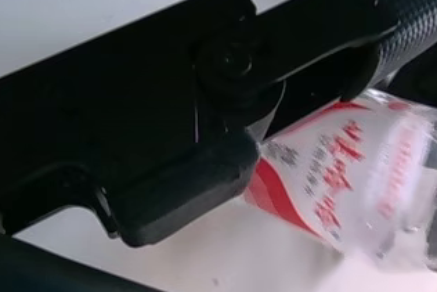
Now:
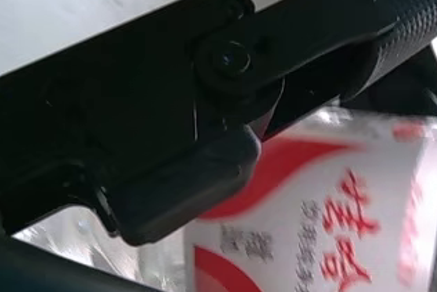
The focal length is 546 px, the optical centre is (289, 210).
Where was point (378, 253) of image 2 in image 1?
[360, 172]
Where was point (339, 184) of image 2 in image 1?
[347, 125]
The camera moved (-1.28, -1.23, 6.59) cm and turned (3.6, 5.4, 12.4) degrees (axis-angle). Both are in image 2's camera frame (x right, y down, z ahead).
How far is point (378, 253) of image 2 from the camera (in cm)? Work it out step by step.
In image 1: (360, 172)
Lens distortion: small
Without the rotation = (360, 172) rotated by (-3.6, -5.4, -12.4) degrees = (302, 198)
Disparity in x = 302 - 378 = -76 px
Pixels from centre = 302 - 289 = 13 px
Depth = (focal length * move right - pixels from centre * move ahead) / disparity = (546 * (-1.28) - 13 * 6.59) / (-76) = (-698.88 - 85.67) / (-76) = -784.55 / (-76) = 10.3 cm
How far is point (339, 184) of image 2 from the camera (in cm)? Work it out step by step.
In image 1: (347, 125)
Lens distortion: small
Without the rotation = (347, 125) rotated by (-3.6, -5.4, -12.4) degrees = (280, 155)
Disparity in x = 280 - 339 = -59 px
Pixels from centre = 280 - 289 = -9 px
Depth = (focal length * move right - pixels from centre * move ahead) / disparity = (546 * (-1.28) - (-9) * 6.59) / (-59) = (-698.88 - (-59.31)) / (-59) = -639.57 / (-59) = 10.8 cm
